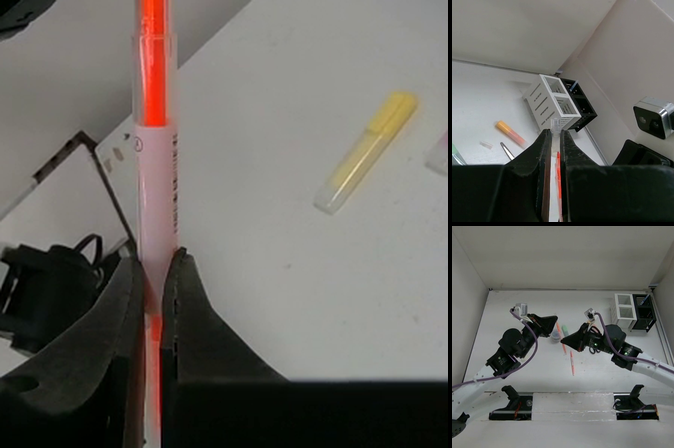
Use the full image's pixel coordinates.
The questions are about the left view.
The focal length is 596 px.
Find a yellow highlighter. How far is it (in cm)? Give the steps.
Pixel: (369, 150)
Edges: (321, 208), (411, 92)
Apparent span = sqrt((411 - 321)^2 + (208 - 92)^2) = 147 px
Actual span ≈ 12.1 cm
Depth = focal length * actual span / apparent span = 596 * 12.1 / 147 = 49.1 cm
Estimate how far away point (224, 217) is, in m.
0.56
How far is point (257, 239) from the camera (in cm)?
52.3
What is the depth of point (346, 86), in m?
0.55
